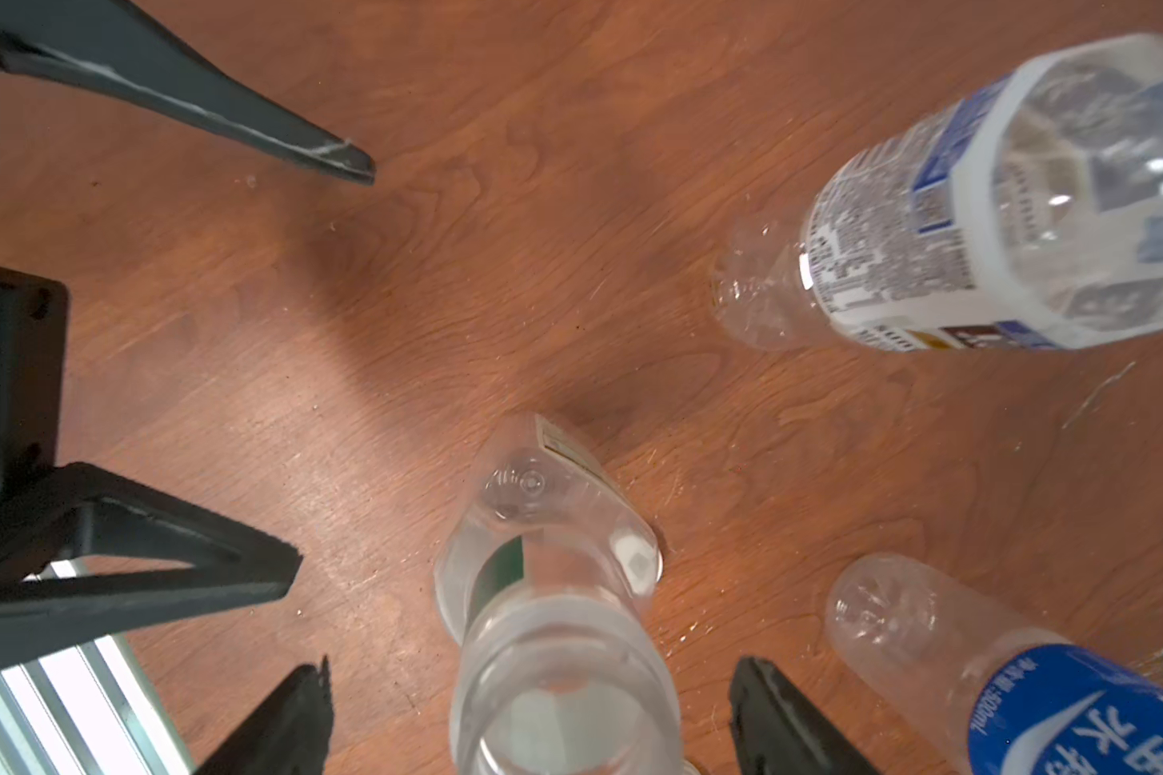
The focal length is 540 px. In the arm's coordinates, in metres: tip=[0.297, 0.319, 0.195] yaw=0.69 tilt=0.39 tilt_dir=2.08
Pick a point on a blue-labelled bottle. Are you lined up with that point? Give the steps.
Blue-labelled bottle: at (1092, 749)
Spot straight below the gripper: (512, 462)
Gap right in the image ≈ 0.174 m
Gap up in the image ≈ -0.056 m
Image right, in the arm's axes = (cos(yaw), sin(yaw)) = (cos(0.69), sin(0.69)) = (0.771, 0.637)
Image up, in the arm's axes = (-sin(yaw), cos(yaw)) = (-0.637, 0.771)
Move = gap right × image right + gap up × image up = 0.174 × (0.771, 0.637) + (-0.056) × (-0.637, 0.771) = (0.170, 0.068) m
Target = tip + move = (0.297, 0.319) + (0.170, 0.068) = (0.467, 0.387) m
Length of the move = √(0.170² + 0.068²) = 0.183 m
Lined up (within 0.02 m)? 0.183 ≥ 0.02, so no
